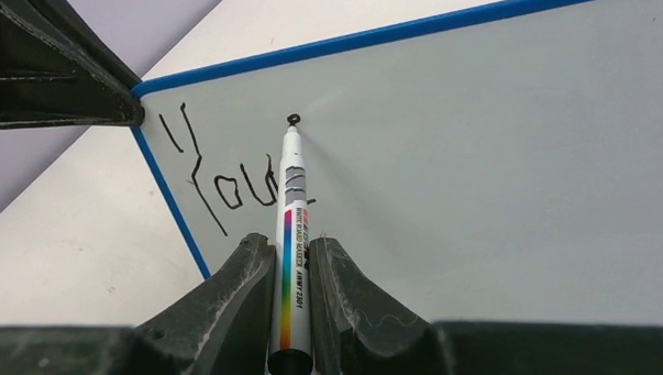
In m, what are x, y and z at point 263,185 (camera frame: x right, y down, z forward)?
(-0.036, -0.001, 0.245)

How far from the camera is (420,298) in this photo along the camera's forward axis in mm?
261

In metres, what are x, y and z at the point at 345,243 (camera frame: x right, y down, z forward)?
(0.007, 0.030, 0.253)

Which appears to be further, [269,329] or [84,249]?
[84,249]

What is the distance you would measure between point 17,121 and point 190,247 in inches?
4.47

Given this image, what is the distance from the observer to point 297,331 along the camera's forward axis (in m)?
0.108

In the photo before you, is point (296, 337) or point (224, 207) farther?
point (224, 207)

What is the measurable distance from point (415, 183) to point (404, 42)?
65mm

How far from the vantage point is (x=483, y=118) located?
0.199 m

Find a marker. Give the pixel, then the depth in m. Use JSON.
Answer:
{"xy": [291, 200], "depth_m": 0.162}

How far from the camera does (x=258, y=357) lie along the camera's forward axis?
0.093m

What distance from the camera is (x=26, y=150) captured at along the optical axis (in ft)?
2.091

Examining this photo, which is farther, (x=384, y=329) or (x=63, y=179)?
(x=63, y=179)

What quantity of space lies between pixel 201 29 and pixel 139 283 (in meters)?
0.466

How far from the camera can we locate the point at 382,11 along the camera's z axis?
0.612m

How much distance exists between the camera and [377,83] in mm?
201

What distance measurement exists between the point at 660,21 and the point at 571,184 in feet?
0.224

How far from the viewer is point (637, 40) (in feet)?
0.563
